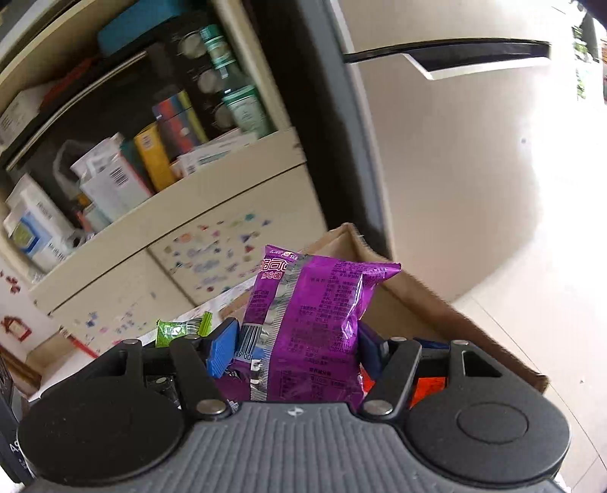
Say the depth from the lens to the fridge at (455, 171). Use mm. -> about 360 mm
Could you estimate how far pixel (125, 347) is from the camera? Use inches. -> about 3.1 in
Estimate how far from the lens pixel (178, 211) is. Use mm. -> about 372 mm
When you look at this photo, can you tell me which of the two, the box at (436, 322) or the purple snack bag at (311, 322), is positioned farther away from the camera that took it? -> the box
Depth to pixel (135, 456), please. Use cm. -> about 3.7 cm
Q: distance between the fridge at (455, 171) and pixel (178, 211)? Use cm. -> about 41.2 cm
